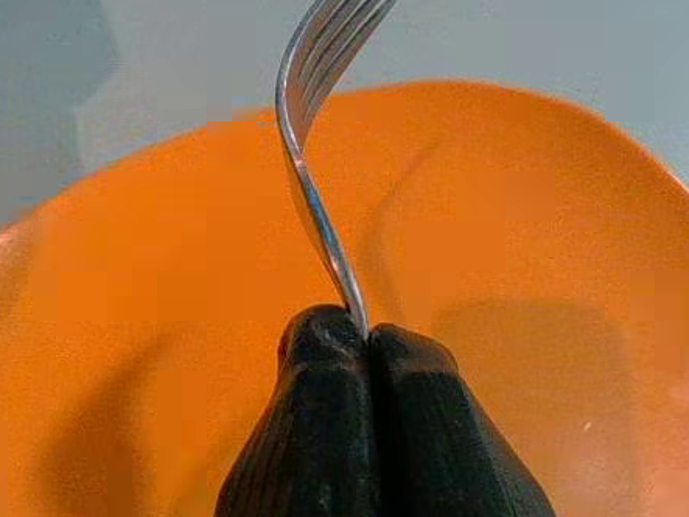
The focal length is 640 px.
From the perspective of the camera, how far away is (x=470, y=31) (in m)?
0.28

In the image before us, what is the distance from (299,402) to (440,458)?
1.7cm

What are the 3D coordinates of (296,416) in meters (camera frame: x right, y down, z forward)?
(-0.005, 0.017, 0.068)

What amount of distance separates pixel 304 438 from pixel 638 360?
0.406 feet

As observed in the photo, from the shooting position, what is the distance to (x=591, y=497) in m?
0.14

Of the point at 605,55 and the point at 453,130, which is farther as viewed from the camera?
the point at 605,55

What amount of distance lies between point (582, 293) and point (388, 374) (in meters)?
0.11

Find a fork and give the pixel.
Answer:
[302,87]

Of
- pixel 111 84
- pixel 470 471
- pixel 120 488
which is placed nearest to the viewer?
pixel 470 471

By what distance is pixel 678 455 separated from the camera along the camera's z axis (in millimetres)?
145

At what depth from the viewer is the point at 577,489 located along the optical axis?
0.14 meters

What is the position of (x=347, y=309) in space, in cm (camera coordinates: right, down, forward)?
(0.0, 0.9, 10.6)

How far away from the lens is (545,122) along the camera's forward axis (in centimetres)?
20.8

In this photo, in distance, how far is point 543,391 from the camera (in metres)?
0.16

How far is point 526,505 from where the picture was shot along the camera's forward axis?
6.3 centimetres

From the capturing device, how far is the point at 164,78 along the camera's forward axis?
0.856 feet

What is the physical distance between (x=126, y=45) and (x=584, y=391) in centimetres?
23.4

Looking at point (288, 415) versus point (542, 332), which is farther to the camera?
point (542, 332)
